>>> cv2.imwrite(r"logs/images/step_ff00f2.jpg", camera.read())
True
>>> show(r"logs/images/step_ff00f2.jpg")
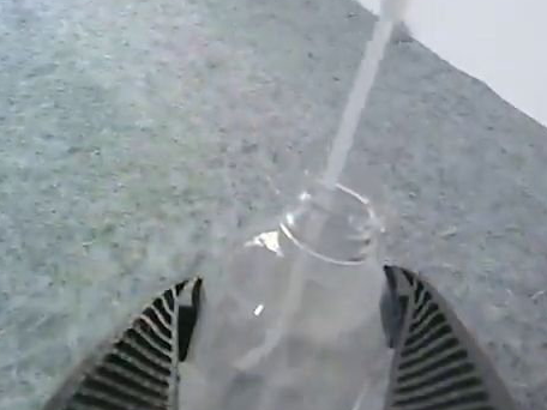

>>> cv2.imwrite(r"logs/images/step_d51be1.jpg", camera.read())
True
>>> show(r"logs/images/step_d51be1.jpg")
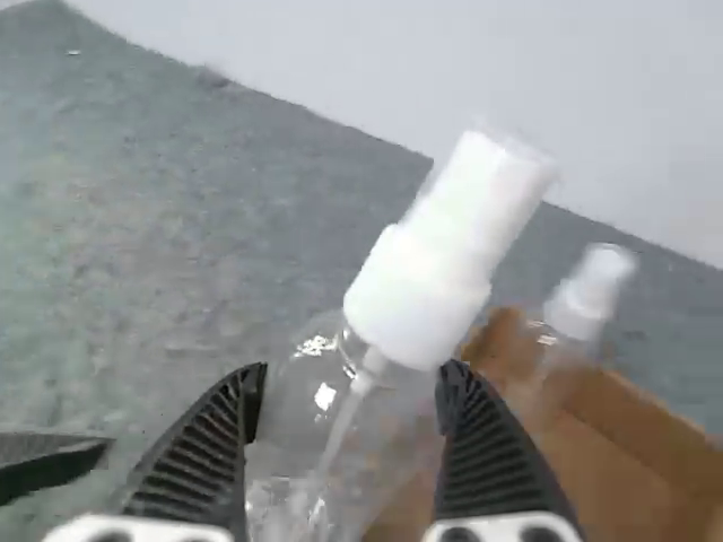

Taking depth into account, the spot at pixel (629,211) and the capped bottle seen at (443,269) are 42.1 centimetres apart.
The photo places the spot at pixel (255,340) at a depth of 37.0 centimetres.
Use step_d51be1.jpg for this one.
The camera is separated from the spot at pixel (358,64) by 49.3 centimetres.
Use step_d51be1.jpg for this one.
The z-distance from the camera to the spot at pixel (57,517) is 28.7 centimetres.
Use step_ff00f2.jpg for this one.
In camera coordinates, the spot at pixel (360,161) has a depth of 40.5 centimetres.
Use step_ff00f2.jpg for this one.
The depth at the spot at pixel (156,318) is 11.0 centimetres.
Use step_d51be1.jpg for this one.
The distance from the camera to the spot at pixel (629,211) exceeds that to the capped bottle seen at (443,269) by 35.7 centimetres.
